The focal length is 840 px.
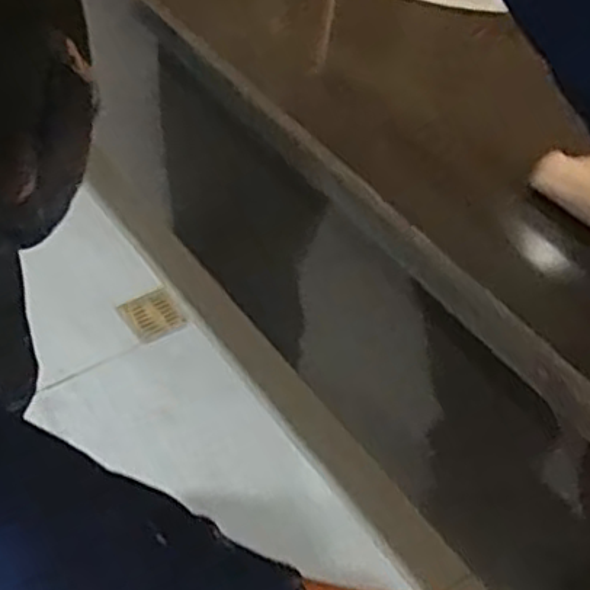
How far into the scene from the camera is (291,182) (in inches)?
40.15

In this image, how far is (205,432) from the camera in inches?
56.02

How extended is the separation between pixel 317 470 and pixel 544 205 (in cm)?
96.8

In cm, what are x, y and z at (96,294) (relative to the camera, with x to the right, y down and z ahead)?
(-36.5, -0.1, 151.9)

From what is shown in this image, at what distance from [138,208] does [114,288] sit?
6.78 inches

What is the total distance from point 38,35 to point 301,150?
149mm

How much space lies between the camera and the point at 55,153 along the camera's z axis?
42.2 cm

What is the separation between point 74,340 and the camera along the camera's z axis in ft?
4.846

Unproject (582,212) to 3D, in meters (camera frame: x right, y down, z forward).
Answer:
(0.141, -0.040, 0.435)

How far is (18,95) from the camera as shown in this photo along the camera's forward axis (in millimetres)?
409

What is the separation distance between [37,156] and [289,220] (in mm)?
625

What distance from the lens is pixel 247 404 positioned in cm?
141.0

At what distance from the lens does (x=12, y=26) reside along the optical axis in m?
0.407

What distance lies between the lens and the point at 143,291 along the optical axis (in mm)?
1530

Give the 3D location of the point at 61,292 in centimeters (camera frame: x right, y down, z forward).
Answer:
(-42.7, -0.4, 150.8)

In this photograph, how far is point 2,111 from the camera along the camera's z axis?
1.331 feet
